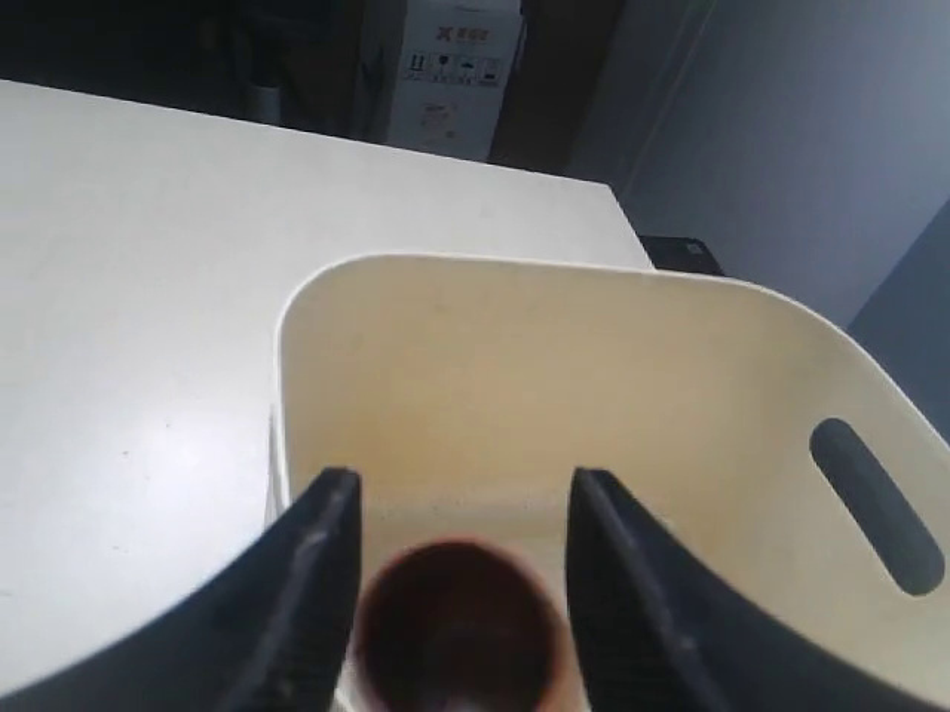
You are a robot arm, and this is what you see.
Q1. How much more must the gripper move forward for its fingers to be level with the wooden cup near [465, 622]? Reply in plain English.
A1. 148 mm more.

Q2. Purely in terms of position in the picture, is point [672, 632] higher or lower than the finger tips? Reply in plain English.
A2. Point [672, 632] is lower in the picture.

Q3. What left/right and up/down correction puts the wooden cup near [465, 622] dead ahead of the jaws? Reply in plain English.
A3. Move 1 mm to the left and 156 mm down.

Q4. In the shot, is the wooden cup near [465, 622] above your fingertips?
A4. No.

